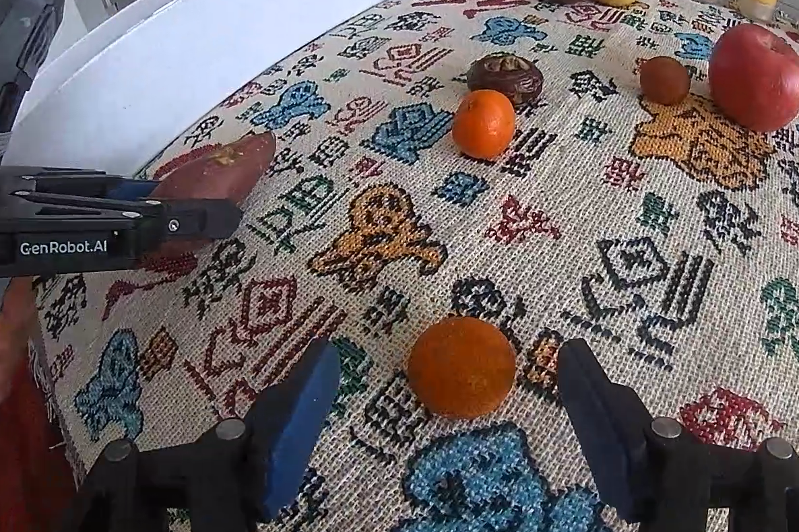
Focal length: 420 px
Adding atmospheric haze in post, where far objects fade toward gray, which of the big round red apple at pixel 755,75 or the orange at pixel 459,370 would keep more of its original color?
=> the orange
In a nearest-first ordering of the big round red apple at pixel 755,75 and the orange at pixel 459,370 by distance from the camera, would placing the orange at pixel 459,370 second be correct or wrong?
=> wrong
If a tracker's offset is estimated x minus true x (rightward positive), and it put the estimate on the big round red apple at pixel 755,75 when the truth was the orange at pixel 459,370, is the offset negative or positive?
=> positive
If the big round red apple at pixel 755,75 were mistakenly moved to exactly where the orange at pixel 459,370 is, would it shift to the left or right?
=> left
